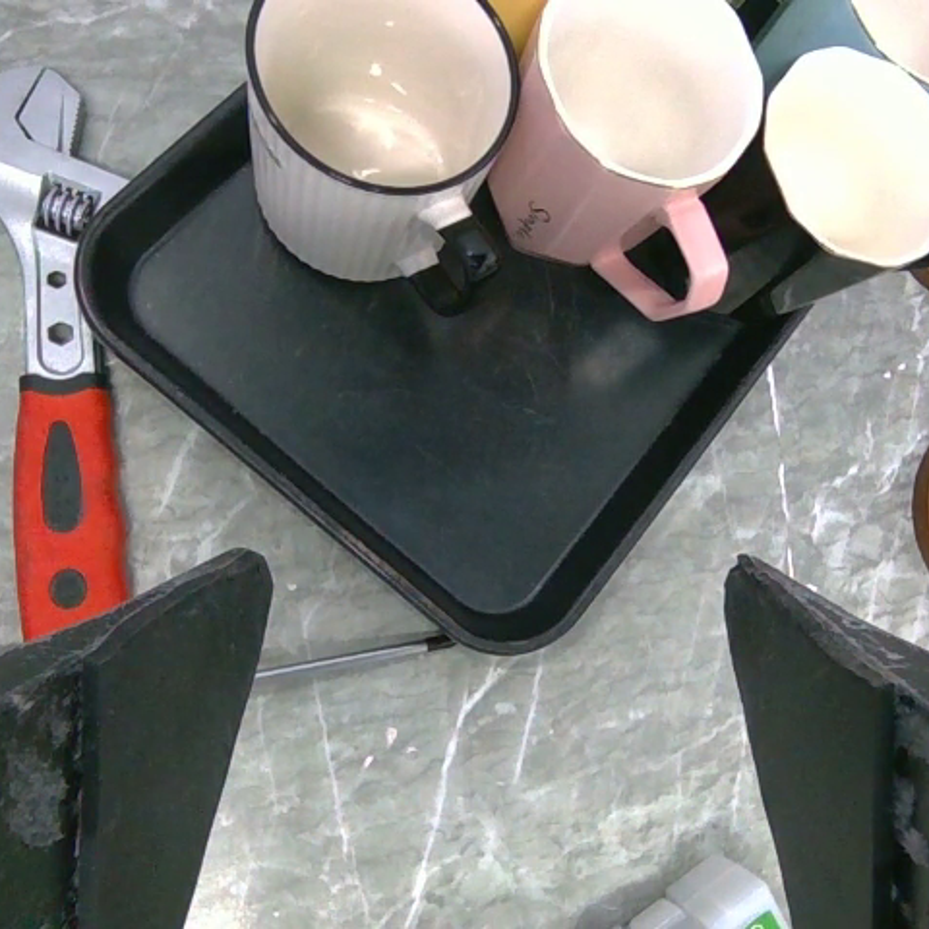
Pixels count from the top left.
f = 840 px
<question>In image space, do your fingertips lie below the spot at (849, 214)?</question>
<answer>Yes.</answer>
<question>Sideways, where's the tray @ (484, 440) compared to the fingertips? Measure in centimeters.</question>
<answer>1.3 centimeters to the left or so.</answer>
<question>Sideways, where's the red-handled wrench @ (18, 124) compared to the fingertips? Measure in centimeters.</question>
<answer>18.8 centimeters to the left or so.</answer>
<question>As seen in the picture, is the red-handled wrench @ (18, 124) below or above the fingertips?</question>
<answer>In the picture, the red-handled wrench @ (18, 124) is above the fingertips.</answer>
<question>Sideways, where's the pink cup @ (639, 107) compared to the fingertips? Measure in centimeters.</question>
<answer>4.4 centimeters to the right or so.</answer>
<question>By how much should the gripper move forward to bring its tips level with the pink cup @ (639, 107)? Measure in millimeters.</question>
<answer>Roughly 205 millimeters.</answer>
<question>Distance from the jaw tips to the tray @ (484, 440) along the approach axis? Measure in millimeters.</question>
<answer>157 millimeters forward.</answer>
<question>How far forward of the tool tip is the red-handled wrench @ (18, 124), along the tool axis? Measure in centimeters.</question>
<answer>21.6 centimeters in the pointing direction.</answer>
